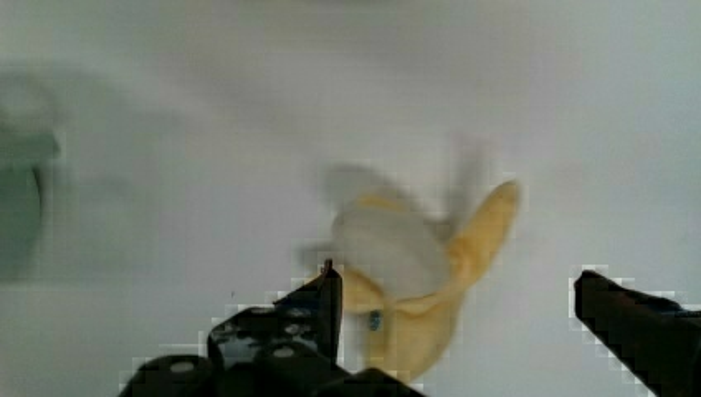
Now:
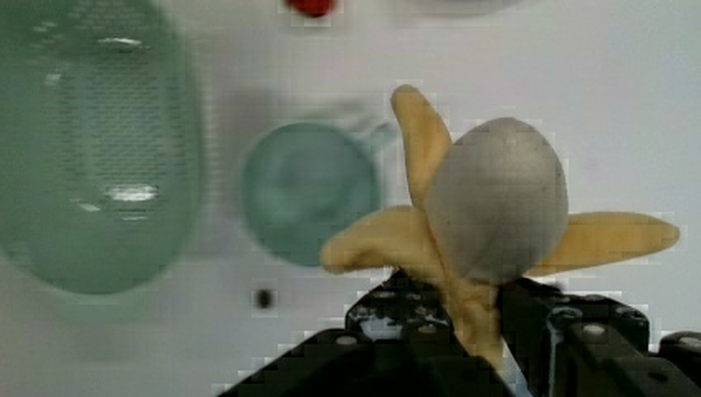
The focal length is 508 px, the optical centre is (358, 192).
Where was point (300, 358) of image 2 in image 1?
on the gripper
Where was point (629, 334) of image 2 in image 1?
on the gripper
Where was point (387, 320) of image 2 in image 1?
on the gripper
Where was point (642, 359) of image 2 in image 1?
on the gripper
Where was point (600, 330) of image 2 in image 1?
on the gripper
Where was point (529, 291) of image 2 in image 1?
on the gripper
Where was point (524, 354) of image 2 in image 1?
on the gripper
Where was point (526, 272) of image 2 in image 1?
on the gripper
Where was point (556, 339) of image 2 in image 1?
on the gripper
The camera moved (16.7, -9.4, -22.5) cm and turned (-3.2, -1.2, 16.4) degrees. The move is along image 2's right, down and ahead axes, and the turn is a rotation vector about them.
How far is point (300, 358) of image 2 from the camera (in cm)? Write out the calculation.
In image 1: it moves with the camera, so can't triangulate
Depth ≈ 10.1 cm
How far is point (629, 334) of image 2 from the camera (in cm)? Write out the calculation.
In image 1: it moves with the camera, so can't triangulate
Depth ≈ 11.7 cm
